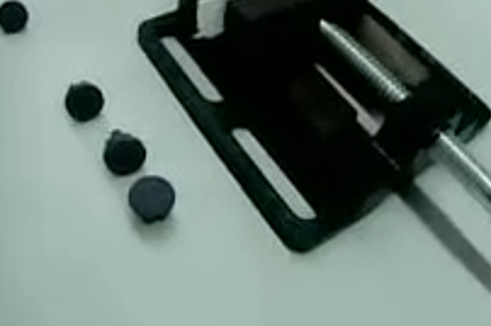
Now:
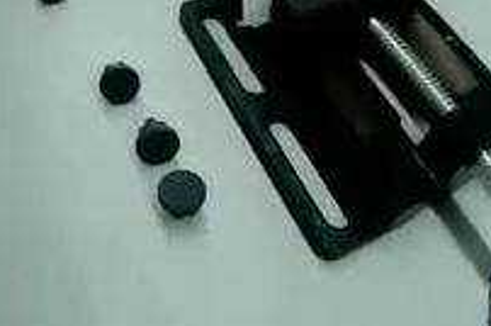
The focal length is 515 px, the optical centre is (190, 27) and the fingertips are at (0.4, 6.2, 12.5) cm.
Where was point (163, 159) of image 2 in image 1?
[131, 169]
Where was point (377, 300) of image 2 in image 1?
[352, 290]
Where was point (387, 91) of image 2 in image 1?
[341, 88]
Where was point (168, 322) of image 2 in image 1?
[148, 322]
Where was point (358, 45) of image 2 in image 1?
[312, 48]
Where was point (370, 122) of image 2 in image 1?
[328, 119]
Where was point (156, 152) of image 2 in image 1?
[124, 162]
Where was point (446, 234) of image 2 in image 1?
[413, 218]
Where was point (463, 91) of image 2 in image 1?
[415, 82]
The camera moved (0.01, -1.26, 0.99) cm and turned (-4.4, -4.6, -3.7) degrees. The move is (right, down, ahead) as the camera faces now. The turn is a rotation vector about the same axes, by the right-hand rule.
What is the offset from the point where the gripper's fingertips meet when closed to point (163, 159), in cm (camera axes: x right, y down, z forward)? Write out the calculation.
Same point in image 1: (131, 169)
Lens distortion: small
Without the rotation = (131, 169) rotated by (4.4, 4.6, 3.7) degrees = (166, 124)
Shift in y = 124 - 159 = -35 px
Pixels from centre = 124 - 27 = 97 px
Depth = (focal length * move down - pixels from centre * move ahead) / shift = (515 * (-1.26) - 97 * 0.99) / (-35) = (-648.9 - 96.03) / (-35) = -744.93 / (-35) = 21.3 cm
Right of the camera = (x - centre x) * depth / focal length = (163 - 190) * 21.3 / 515 = -1.1 cm
Down from the camera = (y - centre y) * depth / focal length = (159 - 27) * 21.3 / 515 = 5.5 cm
Offset = (right, down, depth) - fingertips = (-1.1, 5.5, 21.3) - (0.4, 6.2, 12.5) = (-1.5, -0.7, 8.8) cm
Would the fingertips close on that exact spot? no
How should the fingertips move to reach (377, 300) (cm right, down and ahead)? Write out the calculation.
Same point in image 1: (352, 290)
Lens distortion: too large to triangulate
Estimated depth ≈ 17.1 cm
Right of the camera ≈ 7.3 cm
Down from the camera ≈ 10.6 cm
Offset = (right, down, depth) - fingertips = (7.3, 10.6, 17.1) - (0.4, 6.2, 12.5) = (6.9, 4.4, 4.6) cm
Would the fingertips close on that exact spot? no
